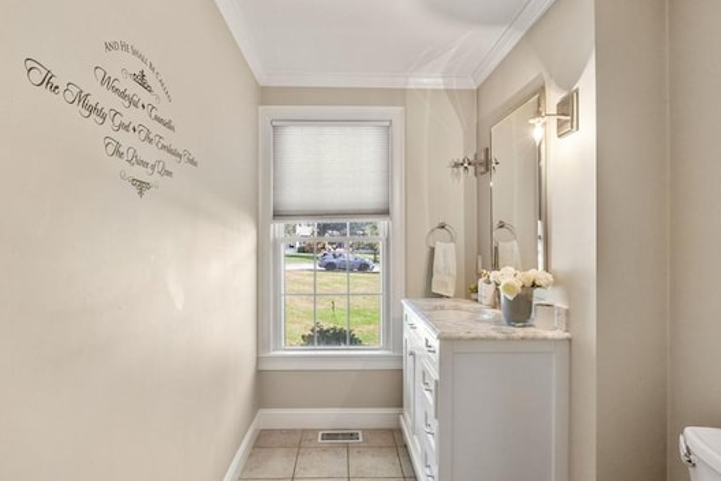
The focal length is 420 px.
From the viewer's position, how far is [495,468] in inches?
74.6

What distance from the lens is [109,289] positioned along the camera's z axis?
1.08 m

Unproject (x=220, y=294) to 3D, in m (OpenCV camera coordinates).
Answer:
(-0.70, 0.27, 2.09)

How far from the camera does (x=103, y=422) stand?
1055mm

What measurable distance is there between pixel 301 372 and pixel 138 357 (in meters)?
1.94

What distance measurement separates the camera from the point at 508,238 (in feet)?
8.33

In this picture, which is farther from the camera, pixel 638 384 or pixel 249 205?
pixel 249 205

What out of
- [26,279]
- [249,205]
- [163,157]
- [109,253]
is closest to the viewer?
[26,279]

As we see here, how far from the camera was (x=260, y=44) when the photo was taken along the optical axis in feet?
8.46

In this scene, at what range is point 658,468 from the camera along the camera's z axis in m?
1.68

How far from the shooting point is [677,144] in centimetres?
165

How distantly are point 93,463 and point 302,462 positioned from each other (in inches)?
71.0

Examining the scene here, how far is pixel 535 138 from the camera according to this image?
2171 millimetres

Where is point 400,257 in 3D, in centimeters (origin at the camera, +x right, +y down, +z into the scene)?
(29, 12, 309)

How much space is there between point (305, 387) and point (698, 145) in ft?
8.60

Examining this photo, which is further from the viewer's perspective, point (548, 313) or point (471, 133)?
point (471, 133)

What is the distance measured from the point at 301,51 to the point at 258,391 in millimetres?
2343

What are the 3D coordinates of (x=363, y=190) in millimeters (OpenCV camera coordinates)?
(22, -368, 3127)

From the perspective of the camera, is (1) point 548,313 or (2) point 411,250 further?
(2) point 411,250

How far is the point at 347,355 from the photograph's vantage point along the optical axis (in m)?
3.09

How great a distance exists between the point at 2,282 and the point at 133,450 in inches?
28.5

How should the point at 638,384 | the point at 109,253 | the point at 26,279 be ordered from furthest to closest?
the point at 638,384 → the point at 109,253 → the point at 26,279

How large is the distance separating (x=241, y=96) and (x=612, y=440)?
251cm
